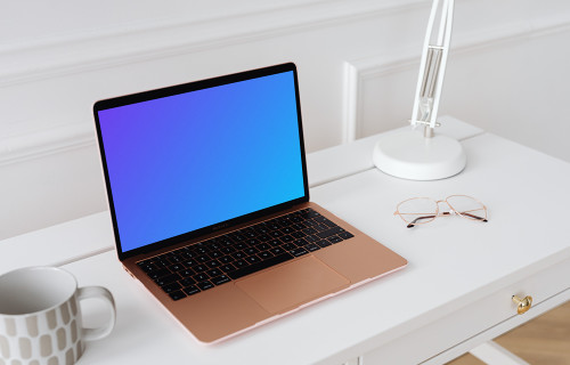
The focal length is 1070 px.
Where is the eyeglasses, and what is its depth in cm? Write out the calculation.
Pixel: (432, 211)
Edge pixels: (393, 213), (486, 207)
Size in pixels = √((486 − 393)² + (213 − 207)²) = 93 px
Physical size ≈ 12.9 cm
Distance from the camera = focal length × physical size ÷ size in pixels = 1070 × 12.9 ÷ 93 = 148.4 cm
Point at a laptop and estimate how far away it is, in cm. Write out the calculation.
Pixel: (226, 204)
Edge pixels: (130, 95), (312, 302)
Size in pixels = √((312 − 130)² + (302 − 95)²) = 276 px
Physical size ≈ 35.6 cm
Distance from the camera = focal length × physical size ÷ size in pixels = 1070 × 35.6 ÷ 276 = 138.0 cm
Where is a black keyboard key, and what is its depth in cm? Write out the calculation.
Pixel: (260, 266)
Edge pixels: (229, 276), (291, 254)
Size in pixels = √((291 − 229)² + (276 − 254)²) = 66 px
Physical size ≈ 8.2 cm
Distance from the camera = focal length × physical size ÷ size in pixels = 1070 × 8.2 ÷ 66 = 132.9 cm
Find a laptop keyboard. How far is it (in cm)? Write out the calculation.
Pixel: (242, 253)
Edge pixels: (148, 276), (342, 228)
Size in pixels = √((342 − 148)² + (276 − 228)²) = 200 px
Physical size ≈ 25.5 cm
Distance from the camera = focal length × physical size ÷ size in pixels = 1070 × 25.5 ÷ 200 = 136.4 cm
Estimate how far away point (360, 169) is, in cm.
161.9
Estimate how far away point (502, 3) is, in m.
1.962
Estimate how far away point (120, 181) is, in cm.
133.0
